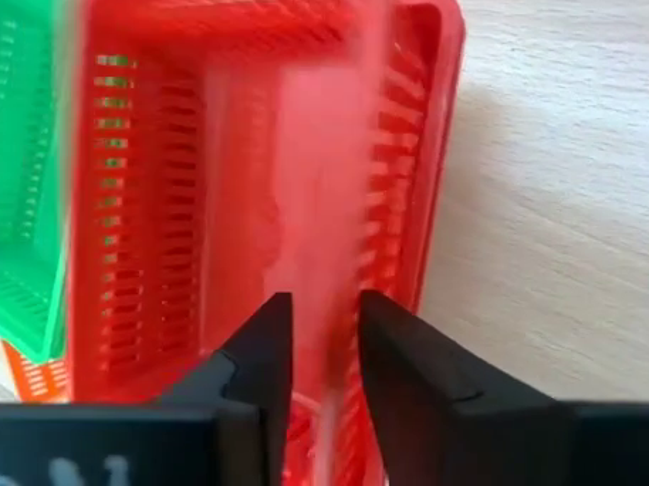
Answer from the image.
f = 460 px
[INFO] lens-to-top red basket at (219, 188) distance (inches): 9
